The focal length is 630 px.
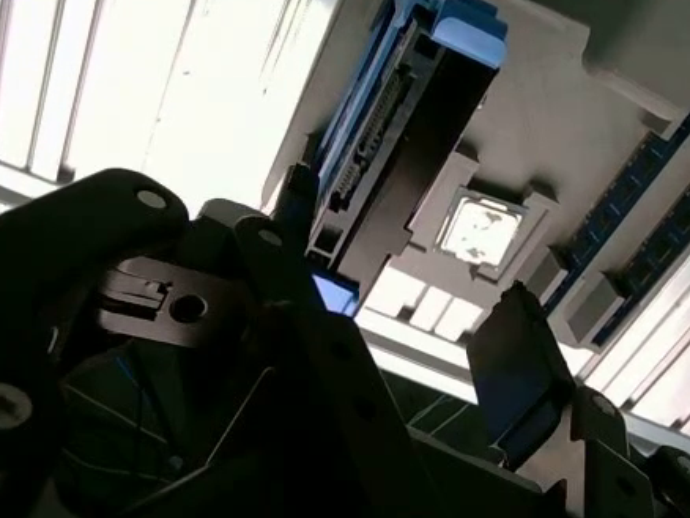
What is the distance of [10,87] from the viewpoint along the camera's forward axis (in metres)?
0.312

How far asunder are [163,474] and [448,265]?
4.728 feet

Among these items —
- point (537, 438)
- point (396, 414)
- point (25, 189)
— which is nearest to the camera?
point (396, 414)

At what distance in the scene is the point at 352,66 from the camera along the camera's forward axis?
0.297 meters

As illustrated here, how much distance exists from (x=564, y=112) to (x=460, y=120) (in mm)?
169

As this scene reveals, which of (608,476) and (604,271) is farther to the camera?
(604,271)

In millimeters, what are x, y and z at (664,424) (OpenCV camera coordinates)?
(209, 108, 395)

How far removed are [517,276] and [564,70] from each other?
107mm

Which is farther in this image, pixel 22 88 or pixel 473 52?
pixel 22 88

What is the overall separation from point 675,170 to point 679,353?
125 mm

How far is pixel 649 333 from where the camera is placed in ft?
1.192

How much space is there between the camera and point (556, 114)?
0.982 ft

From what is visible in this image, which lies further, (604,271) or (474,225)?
(604,271)

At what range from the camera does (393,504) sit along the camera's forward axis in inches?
2.59

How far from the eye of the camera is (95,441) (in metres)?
1.530

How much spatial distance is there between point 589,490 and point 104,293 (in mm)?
79

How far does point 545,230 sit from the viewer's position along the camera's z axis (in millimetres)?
318

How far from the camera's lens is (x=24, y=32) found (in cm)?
30.0

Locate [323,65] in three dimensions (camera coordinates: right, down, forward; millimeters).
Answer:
(-10, -90, 299)

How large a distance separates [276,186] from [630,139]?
0.177 metres

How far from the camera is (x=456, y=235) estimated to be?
0.317 metres

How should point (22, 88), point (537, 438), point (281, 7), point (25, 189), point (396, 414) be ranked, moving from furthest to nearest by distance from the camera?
1. point (25, 189)
2. point (22, 88)
3. point (281, 7)
4. point (537, 438)
5. point (396, 414)

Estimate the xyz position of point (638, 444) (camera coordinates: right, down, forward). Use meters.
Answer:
(0.198, 0.125, 0.406)
